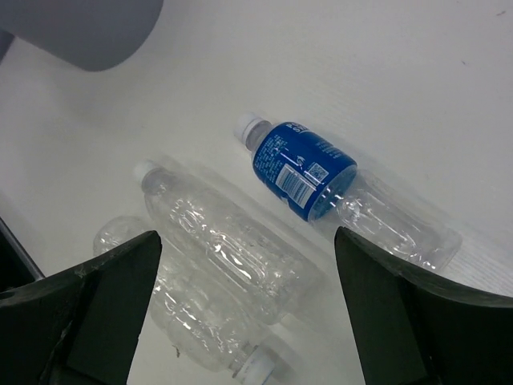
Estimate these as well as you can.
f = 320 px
Q: Along the gripper's forward direction, how far do the fingertips have left to the bottle at pixel x=321, y=182?
A: About 7.8cm.
Q: Left or right: which way must the jaws travel to line up with the bottle at pixel x=321, y=182?
A: Right.
